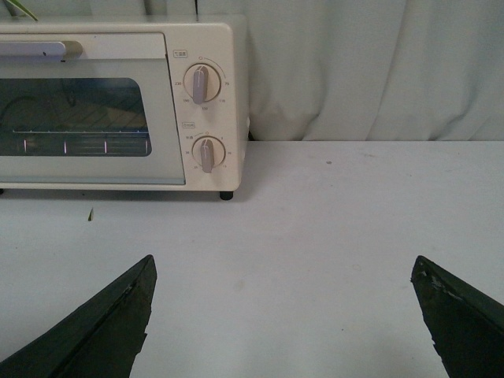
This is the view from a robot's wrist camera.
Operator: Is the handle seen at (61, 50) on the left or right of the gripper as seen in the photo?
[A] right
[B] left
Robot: B
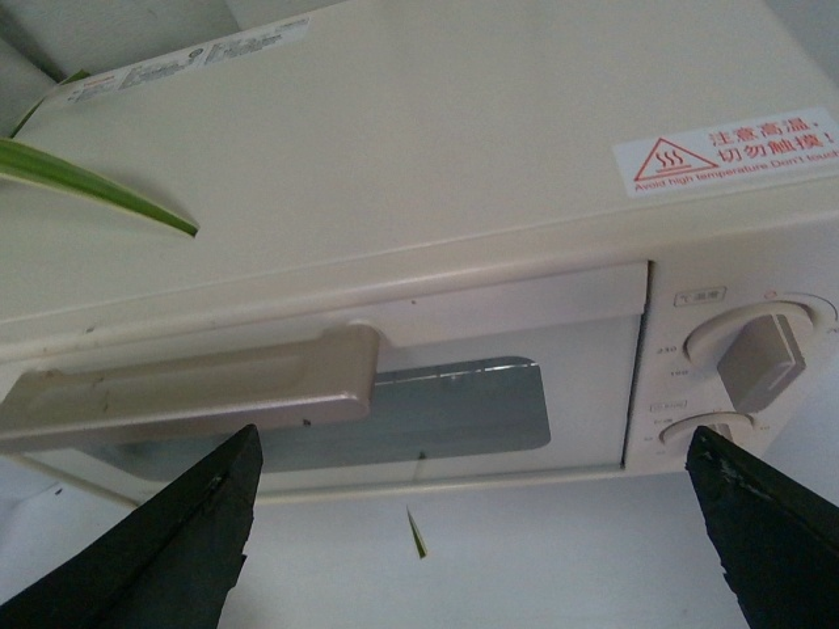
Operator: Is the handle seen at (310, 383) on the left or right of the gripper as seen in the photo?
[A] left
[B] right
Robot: A
